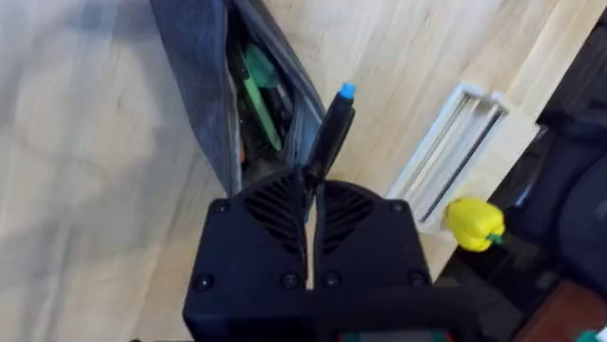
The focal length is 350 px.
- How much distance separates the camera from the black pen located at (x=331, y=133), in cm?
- 17.4 cm.
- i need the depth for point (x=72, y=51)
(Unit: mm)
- 287 mm or so.
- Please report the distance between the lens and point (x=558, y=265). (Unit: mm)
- Looks like 1182 mm.
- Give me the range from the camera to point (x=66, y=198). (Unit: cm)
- Roughly 33.0 cm.
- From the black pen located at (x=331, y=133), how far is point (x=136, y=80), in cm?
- It comes to 22.3 cm.
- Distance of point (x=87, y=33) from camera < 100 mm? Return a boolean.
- false
